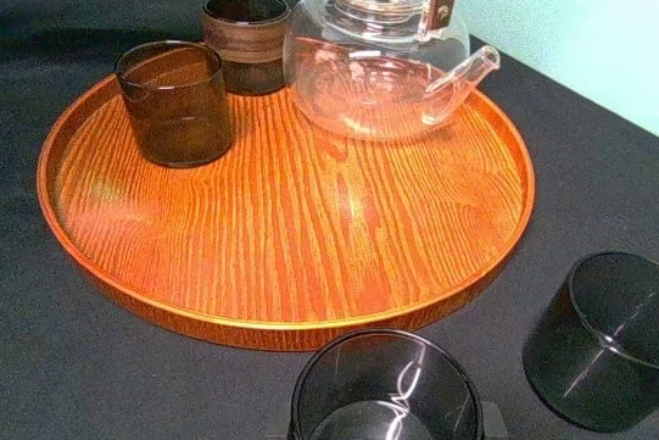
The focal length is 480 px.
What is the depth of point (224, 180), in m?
0.321
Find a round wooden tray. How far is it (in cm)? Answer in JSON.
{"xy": [292, 218], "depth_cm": 30.3}
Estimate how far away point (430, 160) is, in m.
0.356
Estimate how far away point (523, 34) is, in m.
0.491
